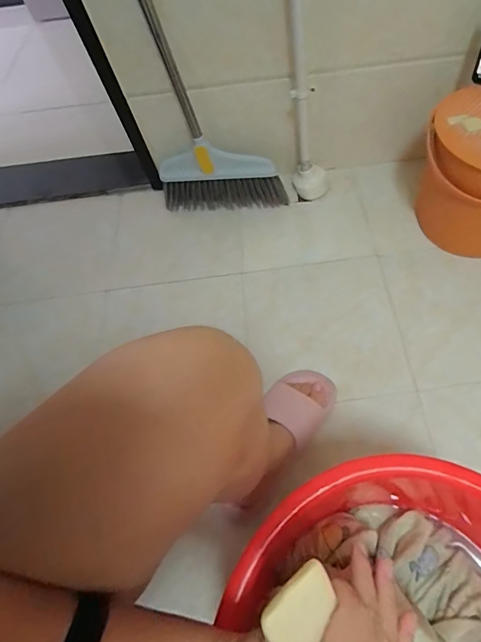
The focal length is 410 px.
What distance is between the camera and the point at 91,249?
1.027 metres

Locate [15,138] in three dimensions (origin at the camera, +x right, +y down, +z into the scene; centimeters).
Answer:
(-71.8, -60.9, 133.8)

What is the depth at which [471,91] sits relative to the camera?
68.2cm

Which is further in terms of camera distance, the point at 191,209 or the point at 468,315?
the point at 191,209

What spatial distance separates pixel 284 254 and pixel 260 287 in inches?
3.90

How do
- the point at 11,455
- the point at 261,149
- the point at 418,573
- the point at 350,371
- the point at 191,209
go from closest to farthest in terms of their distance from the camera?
the point at 11,455
the point at 418,573
the point at 350,371
the point at 261,149
the point at 191,209

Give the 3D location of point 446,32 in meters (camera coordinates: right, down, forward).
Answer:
(0.412, -0.577, 0.686)

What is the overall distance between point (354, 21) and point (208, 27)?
28.1 cm

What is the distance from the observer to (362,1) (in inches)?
25.56

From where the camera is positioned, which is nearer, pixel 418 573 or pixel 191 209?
pixel 418 573

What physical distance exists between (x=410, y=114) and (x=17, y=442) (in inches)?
37.16

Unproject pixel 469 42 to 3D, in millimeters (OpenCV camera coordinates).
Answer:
(467, -568, 698)

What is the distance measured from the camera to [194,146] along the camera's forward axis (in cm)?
86.1

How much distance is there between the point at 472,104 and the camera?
66.8 centimetres

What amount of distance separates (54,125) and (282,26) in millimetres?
908

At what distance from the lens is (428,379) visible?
2.461ft

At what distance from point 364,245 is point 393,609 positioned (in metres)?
0.695

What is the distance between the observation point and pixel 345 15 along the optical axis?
0.666 m

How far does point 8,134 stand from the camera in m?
1.334

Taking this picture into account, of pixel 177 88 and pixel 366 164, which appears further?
pixel 366 164

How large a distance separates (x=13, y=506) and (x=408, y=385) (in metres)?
0.628

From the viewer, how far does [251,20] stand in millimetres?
694

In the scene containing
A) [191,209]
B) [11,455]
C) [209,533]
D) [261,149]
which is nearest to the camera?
[11,455]
